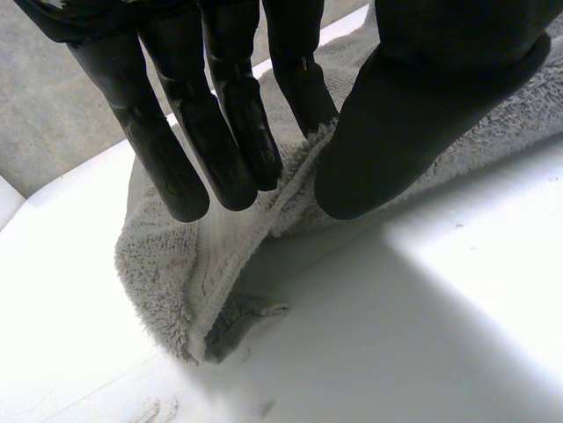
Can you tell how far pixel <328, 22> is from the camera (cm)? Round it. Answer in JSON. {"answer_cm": 64}
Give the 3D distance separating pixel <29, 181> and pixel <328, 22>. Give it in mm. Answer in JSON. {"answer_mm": 609}
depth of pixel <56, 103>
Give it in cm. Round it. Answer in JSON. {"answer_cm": 56}
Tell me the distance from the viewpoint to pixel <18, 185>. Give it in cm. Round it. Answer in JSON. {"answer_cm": 60}
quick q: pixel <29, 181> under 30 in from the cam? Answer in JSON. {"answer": true}
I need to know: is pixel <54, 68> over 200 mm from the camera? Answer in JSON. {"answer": true}
